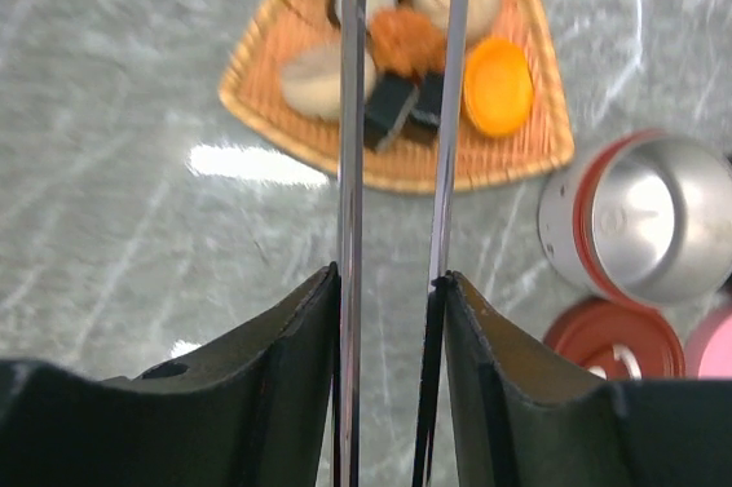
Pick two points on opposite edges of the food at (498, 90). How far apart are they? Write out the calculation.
True span: about 6.3 cm
Opposite edges: (498, 38), (498, 136)
Span in pixels = 136 - 38 = 98 px
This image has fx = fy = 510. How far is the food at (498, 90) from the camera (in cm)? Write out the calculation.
Distance from the camera = focal length * true span / span in pixels = 510 * 6.3 / 98 = 32.8 cm
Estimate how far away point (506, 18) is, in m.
0.352
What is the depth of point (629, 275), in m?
0.373
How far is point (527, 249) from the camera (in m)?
0.381
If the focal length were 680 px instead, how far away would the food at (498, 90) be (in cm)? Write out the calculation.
Distance from the camera = focal length * true span / span in pixels = 680 * 6.3 / 98 = 43.7 cm
